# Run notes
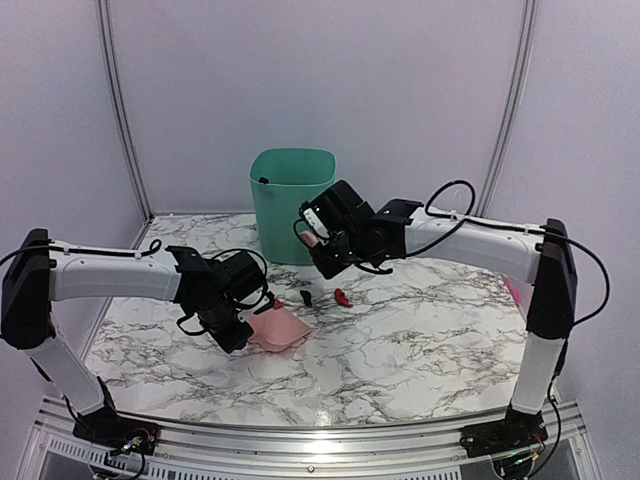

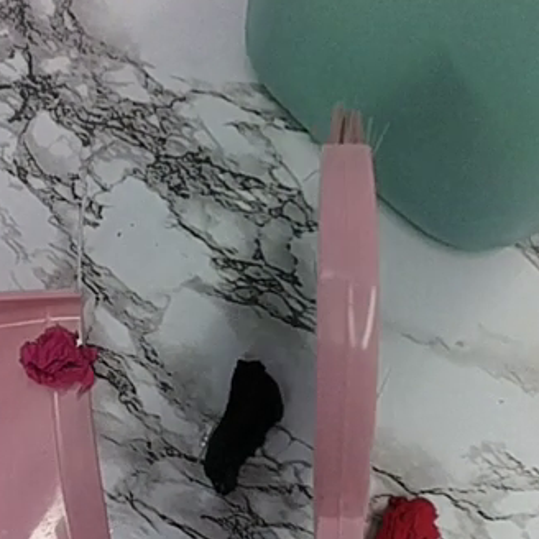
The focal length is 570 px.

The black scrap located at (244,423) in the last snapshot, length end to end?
Around 5.4 centimeters.
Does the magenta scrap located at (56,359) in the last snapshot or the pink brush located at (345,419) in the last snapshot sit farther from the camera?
The magenta scrap.
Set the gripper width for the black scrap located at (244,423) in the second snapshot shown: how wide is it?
Around 2.0 centimeters.
